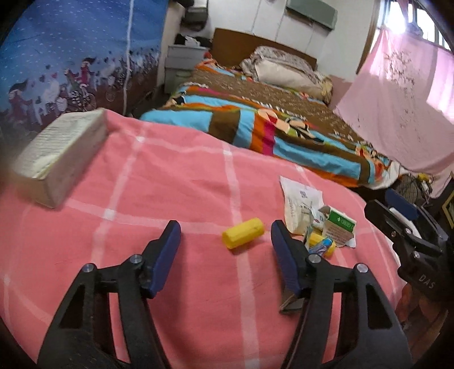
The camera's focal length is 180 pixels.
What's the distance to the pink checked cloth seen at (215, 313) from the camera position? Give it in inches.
Approximately 3.3 inches.
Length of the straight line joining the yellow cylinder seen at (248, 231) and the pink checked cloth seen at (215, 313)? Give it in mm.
Approximately 61 millimeters.
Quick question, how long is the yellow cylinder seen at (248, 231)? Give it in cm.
Approximately 3.2 centimeters.
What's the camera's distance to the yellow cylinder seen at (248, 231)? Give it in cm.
Approximately 11.8 centimeters.
